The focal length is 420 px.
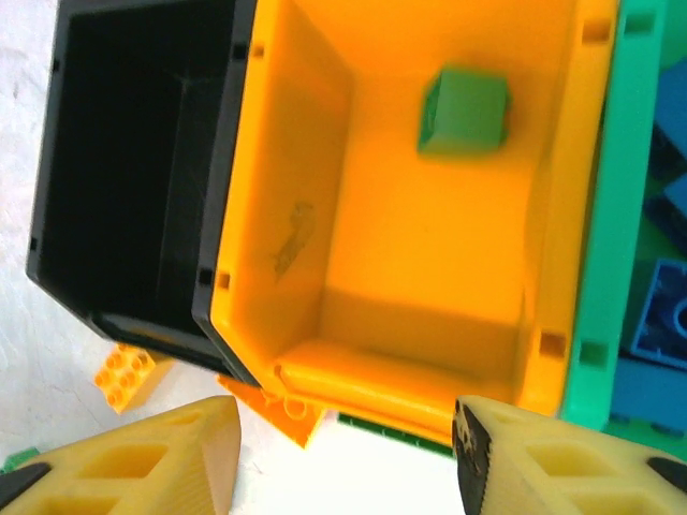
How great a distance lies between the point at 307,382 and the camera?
0.610ft

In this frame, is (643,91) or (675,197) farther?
(675,197)

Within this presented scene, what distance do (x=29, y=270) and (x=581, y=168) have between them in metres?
0.246

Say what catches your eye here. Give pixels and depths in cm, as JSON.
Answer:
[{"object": "adjoining green container", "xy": [601, 269], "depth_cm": 11.3}, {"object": "stray green lego", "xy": [464, 109], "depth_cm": 17.6}, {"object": "orange-yellow container", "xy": [322, 215], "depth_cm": 21.4}]

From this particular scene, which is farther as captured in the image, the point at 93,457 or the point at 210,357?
the point at 210,357

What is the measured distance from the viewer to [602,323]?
112 mm

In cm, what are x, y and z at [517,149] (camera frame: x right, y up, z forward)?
(8.2, 5.0, 19.2)

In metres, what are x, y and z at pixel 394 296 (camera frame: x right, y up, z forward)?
(0.028, -0.019, 0.213)

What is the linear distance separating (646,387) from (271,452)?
18.9 centimetres

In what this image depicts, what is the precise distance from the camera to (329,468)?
229 mm

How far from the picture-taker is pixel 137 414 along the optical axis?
0.286m

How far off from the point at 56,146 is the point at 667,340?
27.3 centimetres

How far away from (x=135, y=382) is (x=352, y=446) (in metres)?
0.141

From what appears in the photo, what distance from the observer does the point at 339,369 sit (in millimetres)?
185

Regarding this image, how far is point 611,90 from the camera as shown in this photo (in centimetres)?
11.4

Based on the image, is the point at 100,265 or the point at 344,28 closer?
the point at 344,28

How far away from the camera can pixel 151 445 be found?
0.230 ft

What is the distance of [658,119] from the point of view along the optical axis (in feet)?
0.479
